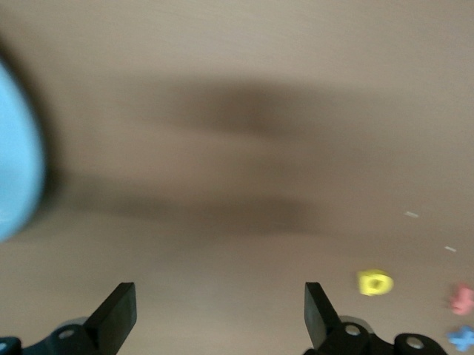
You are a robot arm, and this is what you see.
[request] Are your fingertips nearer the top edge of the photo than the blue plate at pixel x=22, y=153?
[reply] no
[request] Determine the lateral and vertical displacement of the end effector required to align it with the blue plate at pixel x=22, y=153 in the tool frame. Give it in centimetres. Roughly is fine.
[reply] left 14 / up 8
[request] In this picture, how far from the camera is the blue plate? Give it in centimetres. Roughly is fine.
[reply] 20
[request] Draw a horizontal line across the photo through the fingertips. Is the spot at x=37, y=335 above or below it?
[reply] below
